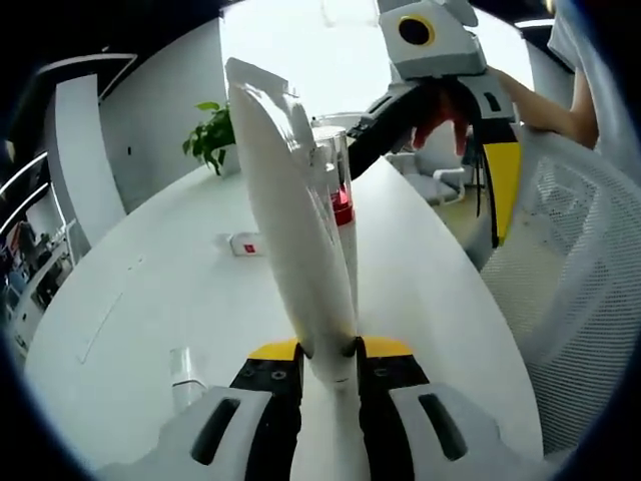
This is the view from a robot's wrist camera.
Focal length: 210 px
Which is the far one, pixel (444, 175) or pixel (171, 149)?
A: pixel (171, 149)
B: pixel (444, 175)
=> A
Range to pixel (388, 167)?
A: 30 cm
B: 216 cm
C: 58 cm
D: 112 cm
=> C
How far away does pixel (338, 303) sit from the point where this was shot?
A: 16 cm
B: 4 cm
C: 8 cm
D: 2 cm
=> C
Check: pixel (459, 386) nearer than 30 cm to camera?
A: No
B: Yes
=> B
Compute the depth of pixel (250, 374) in camera coordinates.
A: 4 cm
B: 12 cm
C: 2 cm
D: 7 cm
=> D
distance pixel (338, 303) and pixel (326, 84)
A: 239 cm
B: 122 cm
C: 919 cm
D: 469 cm
=> A
Give me the direct distance from pixel (250, 374) to pixel (171, 149).
A: 209 cm
B: 413 cm
C: 294 cm
=> C
Estimate depth: pixel (326, 84).
A: 64 cm
B: 301 cm
C: 107 cm
D: 180 cm
=> D
